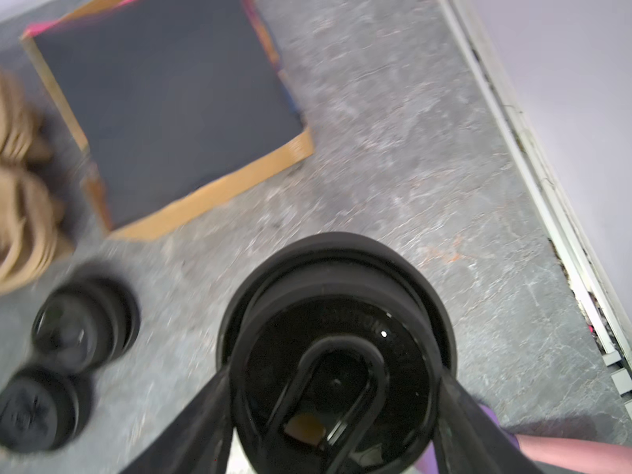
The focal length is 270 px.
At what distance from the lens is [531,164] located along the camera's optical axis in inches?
11.10

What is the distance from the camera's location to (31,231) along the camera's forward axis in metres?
0.26

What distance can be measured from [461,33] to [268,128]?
0.810 feet

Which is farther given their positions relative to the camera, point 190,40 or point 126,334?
point 126,334

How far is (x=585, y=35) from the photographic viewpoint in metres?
0.24

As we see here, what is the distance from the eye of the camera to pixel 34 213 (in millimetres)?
261

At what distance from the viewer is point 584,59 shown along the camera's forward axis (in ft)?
0.81

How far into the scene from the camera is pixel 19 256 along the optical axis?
250 millimetres

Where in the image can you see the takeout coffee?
(333,312)

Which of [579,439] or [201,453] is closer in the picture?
[201,453]

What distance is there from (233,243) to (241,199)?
47 millimetres

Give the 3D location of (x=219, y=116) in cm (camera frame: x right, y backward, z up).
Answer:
(-9.1, -25.7, 10.8)

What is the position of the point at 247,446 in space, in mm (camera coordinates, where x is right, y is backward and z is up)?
(-20, -83, -59)

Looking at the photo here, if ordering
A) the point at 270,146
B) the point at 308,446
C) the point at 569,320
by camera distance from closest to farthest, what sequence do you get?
the point at 308,446 < the point at 270,146 < the point at 569,320

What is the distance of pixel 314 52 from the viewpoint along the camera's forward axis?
11.90 inches

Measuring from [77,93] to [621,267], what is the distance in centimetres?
57.7

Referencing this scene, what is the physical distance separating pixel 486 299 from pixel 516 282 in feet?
0.11

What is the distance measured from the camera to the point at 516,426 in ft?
0.85
